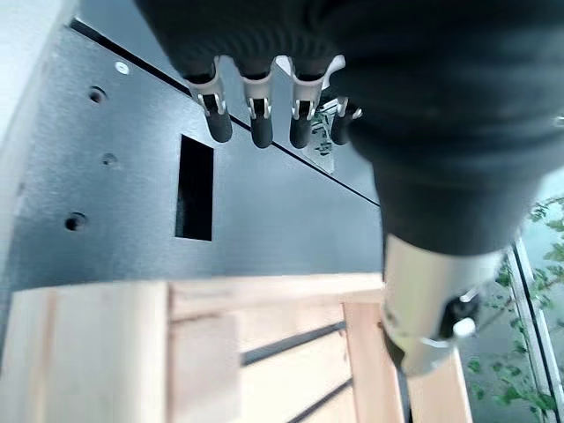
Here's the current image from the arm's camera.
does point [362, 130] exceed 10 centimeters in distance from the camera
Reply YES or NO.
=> NO
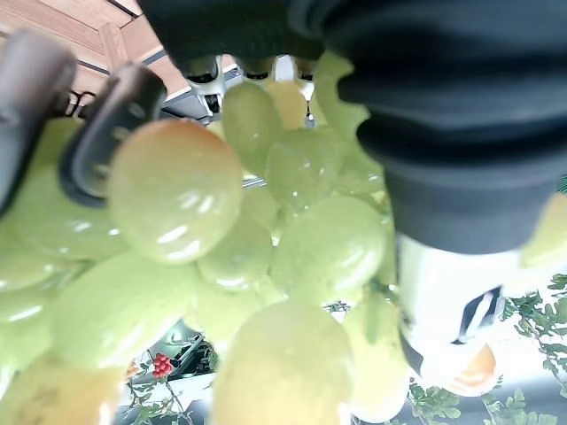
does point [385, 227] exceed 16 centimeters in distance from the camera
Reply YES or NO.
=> NO
